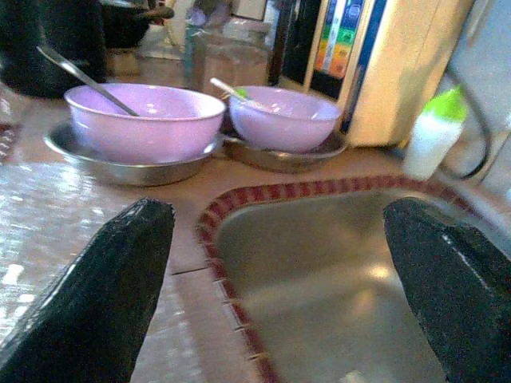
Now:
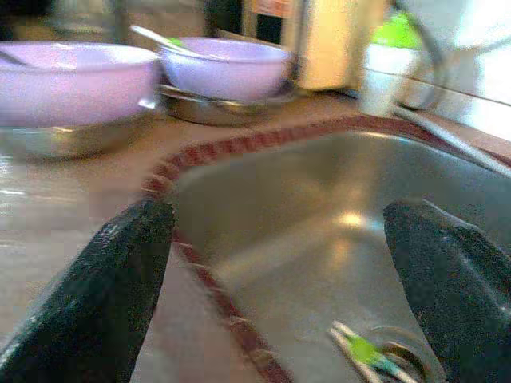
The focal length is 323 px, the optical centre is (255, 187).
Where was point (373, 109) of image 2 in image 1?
[416, 172]
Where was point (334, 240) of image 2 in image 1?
[358, 290]
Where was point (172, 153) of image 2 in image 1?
[225, 192]
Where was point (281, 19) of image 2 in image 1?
[340, 80]
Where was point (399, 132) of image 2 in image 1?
[439, 197]
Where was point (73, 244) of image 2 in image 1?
hidden
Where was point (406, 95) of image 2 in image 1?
[453, 162]
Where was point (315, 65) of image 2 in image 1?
[366, 122]
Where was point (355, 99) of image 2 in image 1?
[401, 158]
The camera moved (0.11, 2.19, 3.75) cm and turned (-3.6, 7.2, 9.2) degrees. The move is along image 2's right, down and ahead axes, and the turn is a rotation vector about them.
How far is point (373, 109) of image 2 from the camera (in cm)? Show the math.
Same point in image 1: (416, 172)
Lens distortion: small
Without the rotation = (416, 172) rotated by (3.6, -7.2, -9.2) degrees = (363, 132)
Shift in y = 132 - 109 = 23 px
Pixels from centre = 132 - 187 = -55 px
Depth = (focal length * move down - pixels from centre * move ahead) / shift = (323 * 2.19 - (-55) * 3.75) / 23 = (707.37 - (-206.25)) / 23 = 913.62 / 23 = 39.7 cm
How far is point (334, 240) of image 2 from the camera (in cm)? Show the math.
Same point in image 1: (358, 290)
Lens distortion: small
Without the rotation = (358, 290) rotated by (3.6, -7.2, -9.2) degrees = (326, 251)
Shift in y = 251 - 240 = 11 px
Pixels from centre = 251 - 187 = 64 px
Depth = (focal length * move down - pixels from centre * move ahead) / shift = (323 * 2.19 - 64 * 3.75) / 11 = (707.37 - 240) / 11 = 467.37 / 11 = 42.5 cm
